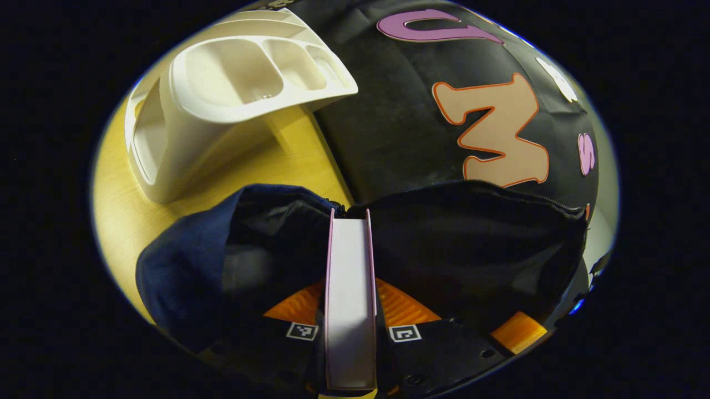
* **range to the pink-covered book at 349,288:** 0.11 meters
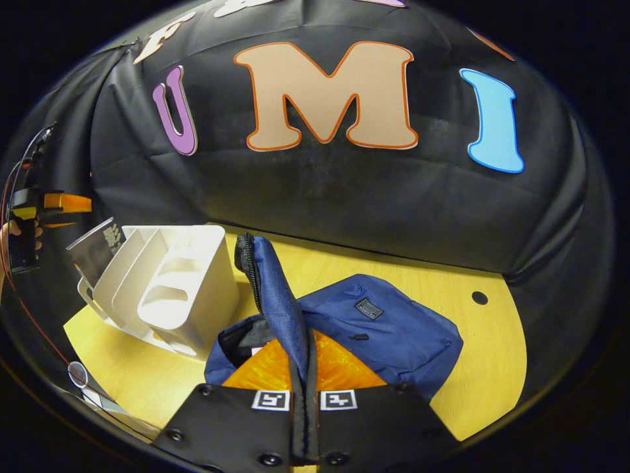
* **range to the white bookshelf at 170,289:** 0.26 meters
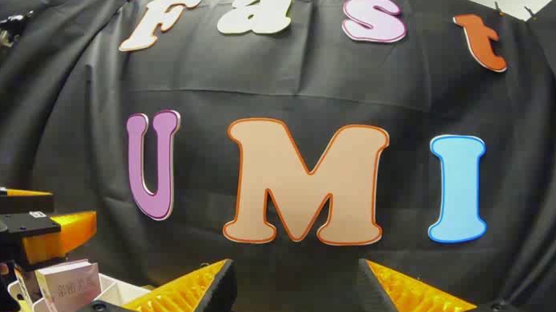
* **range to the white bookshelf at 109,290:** 0.36 meters
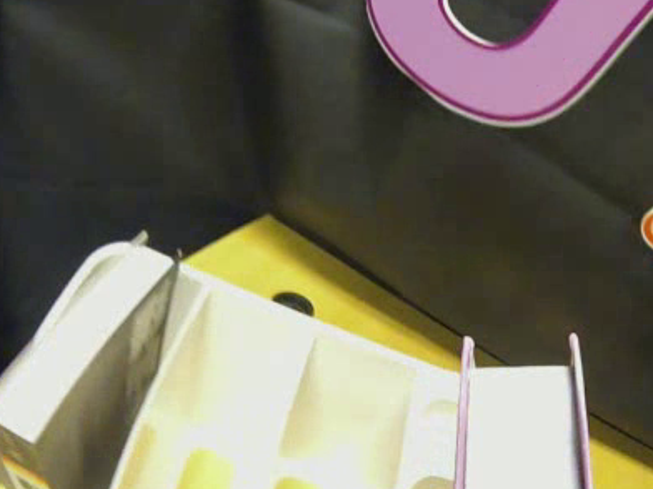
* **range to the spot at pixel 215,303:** 0.38 meters
